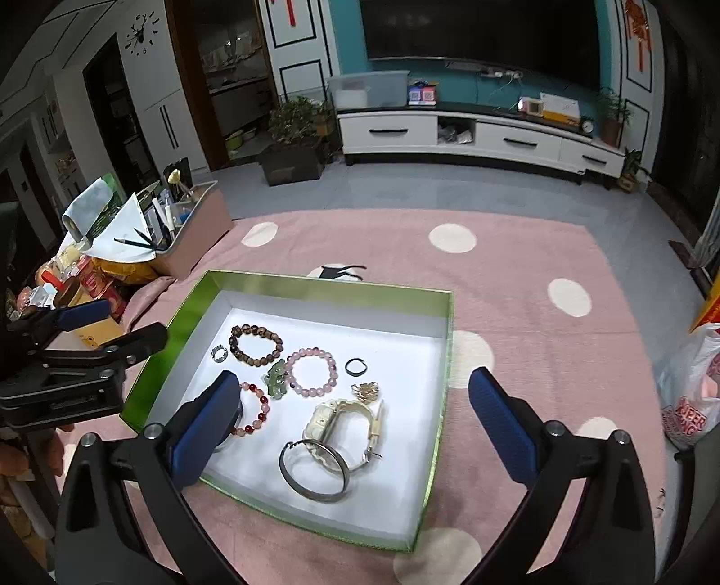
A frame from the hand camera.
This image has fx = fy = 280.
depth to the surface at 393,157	164.2 cm.
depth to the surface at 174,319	25.2 cm.
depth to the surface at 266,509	13.3 cm.
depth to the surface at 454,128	144.8 cm.
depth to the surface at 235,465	20.9 cm.
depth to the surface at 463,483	18.0 cm.
